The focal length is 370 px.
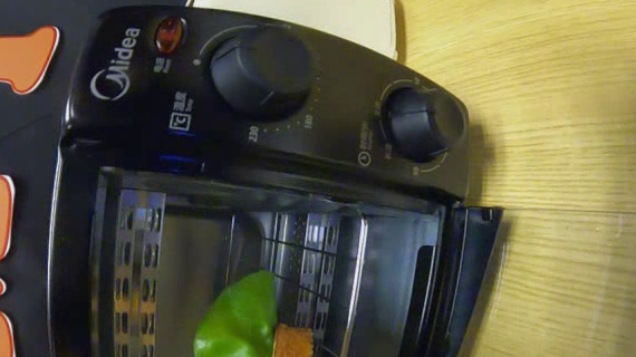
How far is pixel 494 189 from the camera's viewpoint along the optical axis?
18.4cm

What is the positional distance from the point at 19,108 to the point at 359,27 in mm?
541

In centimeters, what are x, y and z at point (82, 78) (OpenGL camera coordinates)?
(-5.9, 3.5, -7.9)

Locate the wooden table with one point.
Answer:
(594,180)

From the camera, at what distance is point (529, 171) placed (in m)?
0.166

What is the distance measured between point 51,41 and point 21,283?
18.73 inches

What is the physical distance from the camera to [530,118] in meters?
0.170

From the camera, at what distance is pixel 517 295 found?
0.154 meters

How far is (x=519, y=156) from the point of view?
0.173 meters

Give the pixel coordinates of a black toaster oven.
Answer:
(114, 213)

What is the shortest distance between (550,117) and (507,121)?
0.029 m

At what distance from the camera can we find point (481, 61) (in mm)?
203

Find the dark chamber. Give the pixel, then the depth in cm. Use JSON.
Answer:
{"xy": [192, 281], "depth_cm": 29.5}

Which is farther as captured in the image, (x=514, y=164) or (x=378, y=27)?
(x=378, y=27)

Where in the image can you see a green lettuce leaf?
(234, 347)

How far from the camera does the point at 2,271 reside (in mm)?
394

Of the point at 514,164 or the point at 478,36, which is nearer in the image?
the point at 514,164

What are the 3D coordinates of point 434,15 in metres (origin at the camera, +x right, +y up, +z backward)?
(0.091, 0.147, -0.241)

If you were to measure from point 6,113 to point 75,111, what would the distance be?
0.565m

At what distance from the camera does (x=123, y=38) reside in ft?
0.286
